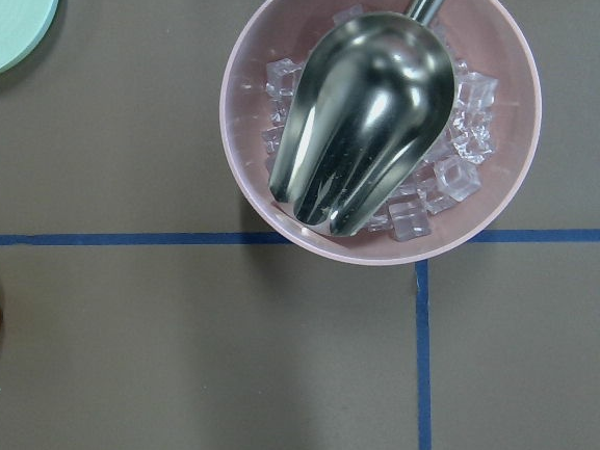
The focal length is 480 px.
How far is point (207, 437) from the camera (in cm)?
40.4
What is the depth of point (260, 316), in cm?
40.3
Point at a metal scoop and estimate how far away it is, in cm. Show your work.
Pixel: (374, 99)
Edge pixels: (328, 229), (404, 14)
Size in the image = sqrt((404 - 328)^2 + (229 - 14)^2) = 228 px
True size: about 14.4 cm
Distance from the camera = focal length * true size / size in the image = 480 * 14.4 / 228 = 30.3 cm
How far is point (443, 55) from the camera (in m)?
0.291
